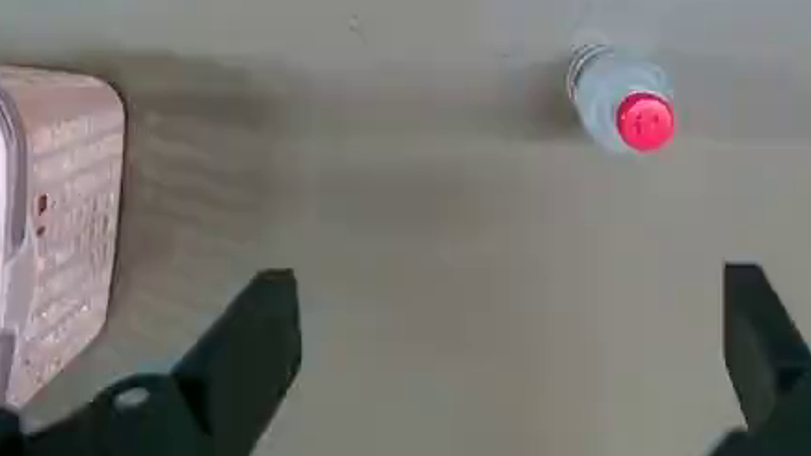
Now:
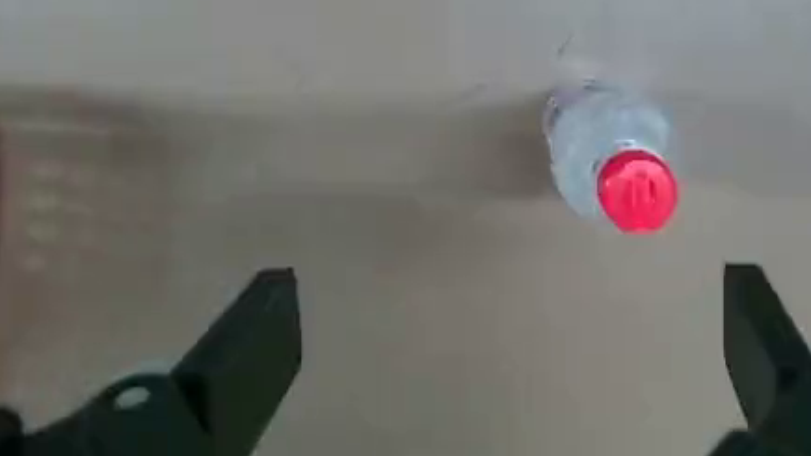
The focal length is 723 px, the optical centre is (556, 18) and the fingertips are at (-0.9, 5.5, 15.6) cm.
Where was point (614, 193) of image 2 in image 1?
[627, 124]
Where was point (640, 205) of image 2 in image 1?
[648, 132]
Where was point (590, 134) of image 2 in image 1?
[607, 82]
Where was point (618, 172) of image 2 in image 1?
[630, 108]
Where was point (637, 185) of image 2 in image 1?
[645, 117]
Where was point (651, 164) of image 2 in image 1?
[656, 103]
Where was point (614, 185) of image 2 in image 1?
[628, 117]
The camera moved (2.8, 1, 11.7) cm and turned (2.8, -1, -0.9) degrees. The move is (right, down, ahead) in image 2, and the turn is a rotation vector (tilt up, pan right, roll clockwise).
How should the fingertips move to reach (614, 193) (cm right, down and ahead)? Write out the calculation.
Match in image 1: (627, 124)
Lens distortion: small
With the camera's turn undone = (627, 124) rotated by (-2.8, 1, 0.9) degrees = (638, 162)
Shift in y = 162 − 193 = -31 px
Pixels from centre = 162 − 18 = 144 px
Depth = (focal length × move down − pixels from centre × move ahead) / shift = (723 × 1 − 144 × 11.7) / (-31) = (723 − 1684.8) / (-31) = -961.8 / (-31) = 31.0 cm
Right of the camera = (x − centre x) × depth / focal length = (614 − 556) × 31.0 / 723 = 2.5 cm
Down from the camera = (y − centre y) × depth / focal length = (193 − 18) × 31.0 / 723 = 7.5 cm
From the fingertips = (right, down, depth) − fingertips = (2.5, 7.5, 31.0) − (-0.9, 5.5, 15.6) = (3.4, 2.0, 15.4) cm
Between the fingers? no
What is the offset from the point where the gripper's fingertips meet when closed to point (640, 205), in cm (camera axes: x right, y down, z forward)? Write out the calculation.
Match in image 1: (648, 132)
Lens distortion: small
With the camera's turn undone = (648, 132) rotated by (-2.8, 1, 0.9) degrees = (660, 170)
Shift in y = 170 − 205 = -35 px
Pixels from centre = 170 − 18 = 152 px
Depth = (focal length × move down − pixels from centre × move ahead) / shift = (723 × 1 − 152 × 11.7) / (-35) = (723 − 1778.4) / (-35) = -1055.4 / (-35) = 30.2 cm
Right of the camera = (x − centre x) × depth / focal length = (640 − 556) × 30.2 / 723 = 3.5 cm
Down from the camera = (y − centre y) × depth / focal length = (205 − 18) × 30.2 / 723 = 7.8 cm
From the fingertips = (right, down, depth) − fingertips = (3.5, 7.8, 30.2) − (-0.9, 5.5, 15.6) = (4.4, 2.3, 14.6) cm
Between the fingers? no
